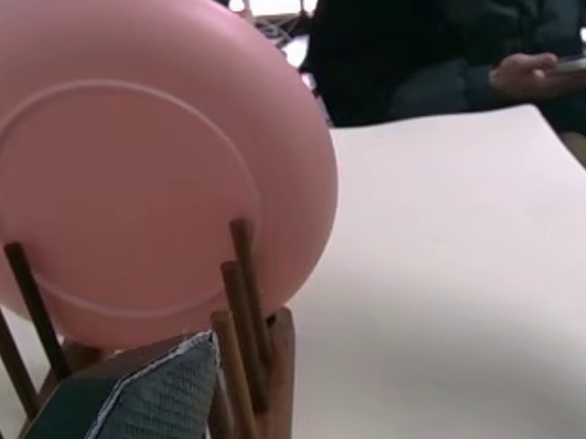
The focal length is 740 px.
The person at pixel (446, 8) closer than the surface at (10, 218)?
No
